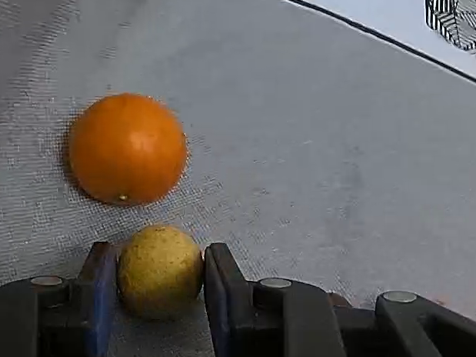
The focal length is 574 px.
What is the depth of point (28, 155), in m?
0.186
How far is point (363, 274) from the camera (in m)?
0.196
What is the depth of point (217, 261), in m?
0.138
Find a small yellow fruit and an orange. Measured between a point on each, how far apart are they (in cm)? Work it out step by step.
Small yellow fruit: pixel (159, 272), depth ≈ 14.3 cm
Orange: pixel (127, 148), depth ≈ 17.8 cm
Gap in the image plane ≈ 3.2 cm
Depth gap = 17.8 - 14.3 = 3.5 cm
Straight-line distance = sqrt(gap in the image plane^2 + depth gap^2) = sqrt(3.2^2 + 3.5^2) = 4.7 cm
